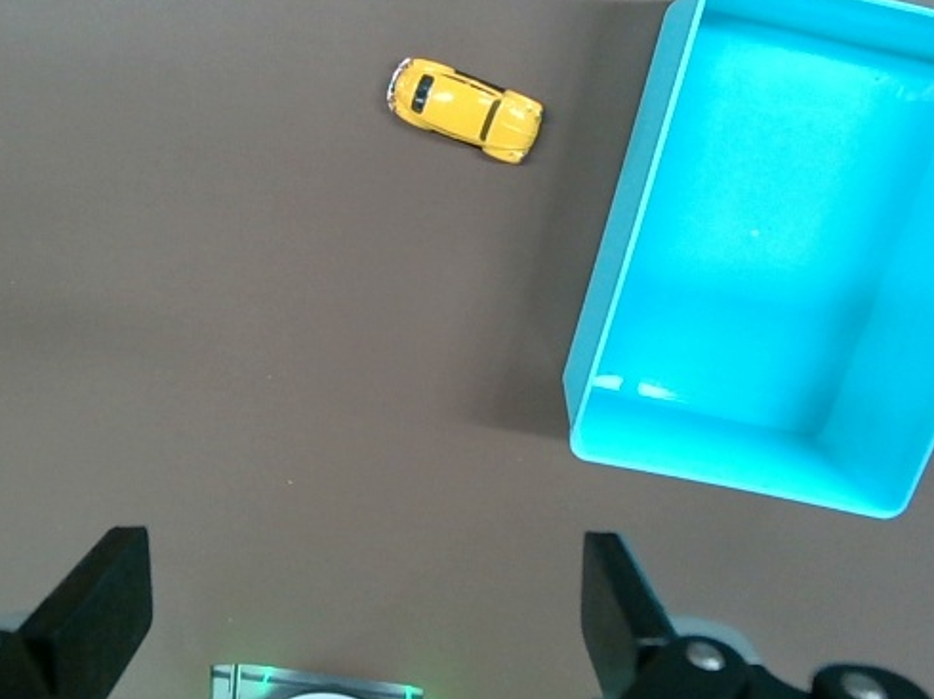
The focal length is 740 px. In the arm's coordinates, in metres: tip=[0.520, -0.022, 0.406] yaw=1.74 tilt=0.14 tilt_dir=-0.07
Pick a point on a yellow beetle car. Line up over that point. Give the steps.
Yellow beetle car: at (437, 98)
Going straight down, the gripper lands at: (419, 225)
Error right in the image ≈ 0.014 m
Error up in the image ≈ 0.095 m
Image right, in the arm's axes = (cos(yaw), sin(yaw)) = (cos(1.74), sin(1.74)) = (-0.168, 0.986)
Image up, in the arm's axes = (-sin(yaw), cos(yaw)) = (-0.986, -0.168)
Move = error right * image right + error up * image up = 0.014 * (-0.168, 0.986) + 0.095 * (-0.986, -0.168) = (-0.096, -0.002) m
Goal = tip + move = (0.520, -0.022) + (-0.096, -0.002) = (0.424, -0.024) m
Length of the move = sqrt((-0.096)^2 + (-0.002)^2) = 0.096 m
Lined up before the move (within 0.02 m)? 0.096 >= 0.02, so no
